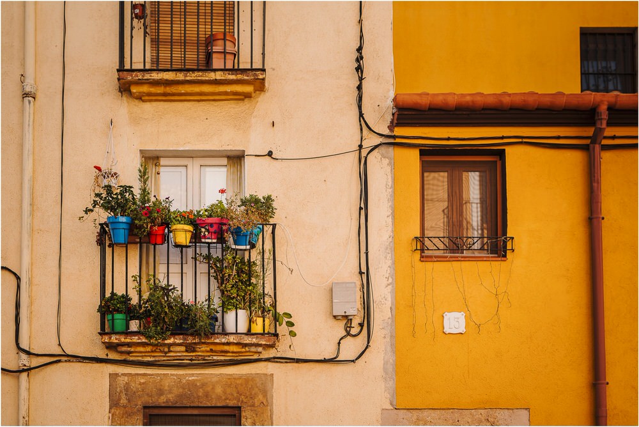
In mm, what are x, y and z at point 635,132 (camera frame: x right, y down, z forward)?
(3104, -794, 7707)

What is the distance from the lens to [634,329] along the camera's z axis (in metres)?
7.48

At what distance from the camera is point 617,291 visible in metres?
7.54

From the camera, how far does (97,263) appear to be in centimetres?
765

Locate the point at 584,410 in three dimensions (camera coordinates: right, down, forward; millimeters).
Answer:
(2490, 1853, 7375)

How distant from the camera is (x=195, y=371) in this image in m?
7.46

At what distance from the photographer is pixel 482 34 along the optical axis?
794 cm

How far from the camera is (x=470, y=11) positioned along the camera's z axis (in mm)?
7953

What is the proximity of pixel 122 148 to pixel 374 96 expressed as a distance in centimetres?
256

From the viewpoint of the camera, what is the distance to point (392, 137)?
7738mm

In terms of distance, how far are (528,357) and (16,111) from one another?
553 centimetres

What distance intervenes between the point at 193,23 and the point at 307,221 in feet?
8.01

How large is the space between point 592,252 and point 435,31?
2.67 metres

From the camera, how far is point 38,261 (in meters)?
7.63

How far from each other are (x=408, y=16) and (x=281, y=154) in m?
1.91

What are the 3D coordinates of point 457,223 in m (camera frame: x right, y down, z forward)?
(1.37, 0.10, 7.82)

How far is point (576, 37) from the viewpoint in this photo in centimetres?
795

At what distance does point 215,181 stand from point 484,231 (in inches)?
108
